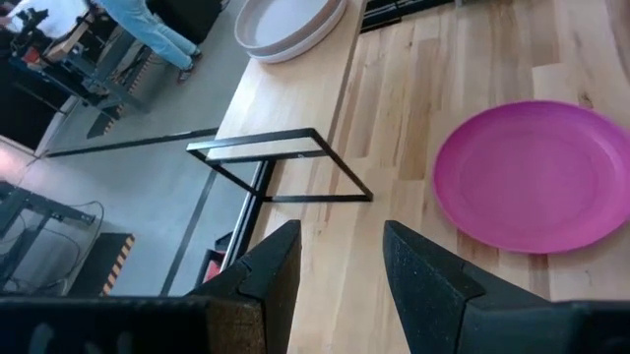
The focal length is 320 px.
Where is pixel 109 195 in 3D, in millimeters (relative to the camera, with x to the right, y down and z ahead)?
(-1874, 138, 2860)

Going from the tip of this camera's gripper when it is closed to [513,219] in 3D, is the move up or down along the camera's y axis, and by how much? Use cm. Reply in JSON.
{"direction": "down", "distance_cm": 2.6}

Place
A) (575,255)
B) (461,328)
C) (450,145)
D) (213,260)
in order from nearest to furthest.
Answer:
1. (461,328)
2. (575,255)
3. (450,145)
4. (213,260)

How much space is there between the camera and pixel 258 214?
0.56 m

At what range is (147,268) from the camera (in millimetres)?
2083

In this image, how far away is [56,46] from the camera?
278.3cm

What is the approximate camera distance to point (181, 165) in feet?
8.24

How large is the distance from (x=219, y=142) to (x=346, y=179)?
0.664 feet

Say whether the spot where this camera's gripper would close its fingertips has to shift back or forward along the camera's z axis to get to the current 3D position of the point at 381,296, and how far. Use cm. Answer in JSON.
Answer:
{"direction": "forward", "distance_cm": 27.9}

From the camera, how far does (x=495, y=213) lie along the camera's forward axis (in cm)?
36.8

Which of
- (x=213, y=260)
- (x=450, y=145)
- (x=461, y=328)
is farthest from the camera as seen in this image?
(x=213, y=260)

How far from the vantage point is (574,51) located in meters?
0.42

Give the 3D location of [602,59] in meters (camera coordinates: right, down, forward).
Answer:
(0.362, -0.153, 0.399)

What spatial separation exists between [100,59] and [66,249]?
179.2 cm

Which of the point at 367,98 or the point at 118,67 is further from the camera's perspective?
the point at 118,67

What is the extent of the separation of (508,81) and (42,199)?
10.876ft

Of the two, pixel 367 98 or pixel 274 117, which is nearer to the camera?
pixel 274 117

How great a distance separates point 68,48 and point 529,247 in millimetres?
3593

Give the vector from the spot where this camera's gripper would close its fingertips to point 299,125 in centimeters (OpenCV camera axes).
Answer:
(-3.1, -8.6, 28.1)

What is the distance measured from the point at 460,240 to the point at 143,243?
2.37m

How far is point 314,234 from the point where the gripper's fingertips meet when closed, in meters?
0.38

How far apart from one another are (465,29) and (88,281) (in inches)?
111.73

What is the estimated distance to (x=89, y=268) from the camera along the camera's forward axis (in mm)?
2420

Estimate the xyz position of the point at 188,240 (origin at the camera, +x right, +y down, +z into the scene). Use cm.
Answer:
(-81.5, 38.4, 201.7)

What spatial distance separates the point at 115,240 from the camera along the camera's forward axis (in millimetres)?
2432

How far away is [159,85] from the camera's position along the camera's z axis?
3.58 meters
